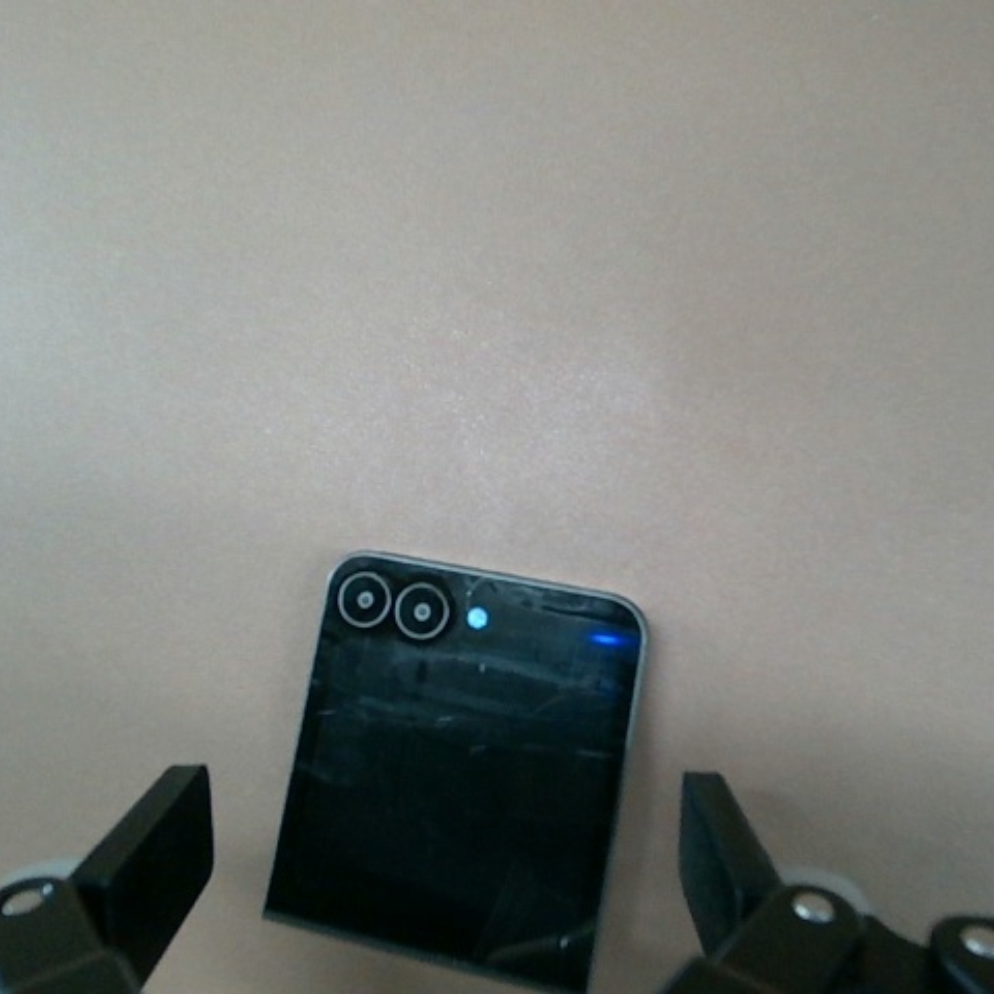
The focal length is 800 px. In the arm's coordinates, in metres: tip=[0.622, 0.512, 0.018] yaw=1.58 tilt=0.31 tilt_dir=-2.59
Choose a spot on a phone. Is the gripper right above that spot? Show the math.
Phone: at (448, 823)
Spot straight below the gripper: (470, 776)
Error right in the image ≈ -0.005 m
Error up in the image ≈ -0.010 m
Image right, in the arm's axes = (cos(yaw), sin(yaw)) = (cos(1.58), sin(1.58)) = (-0.009, 1.000)
Image up, in the arm's axes = (-sin(yaw), cos(yaw)) = (-1.000, -0.009)
Move = error right × image right + error up × image up = -0.005 × (-0.009, 1.000) + (-0.010) × (-1.000, -0.009) = (0.010, -0.005) m
Target = tip + move = (0.622, 0.512) + (0.010, -0.005) = (0.632, 0.507) m
Length of the move = √(0.010² + (-0.005)²) = 0.011 m
Lined up (within 0.02 m)? 0.011 < 0.02, so yes
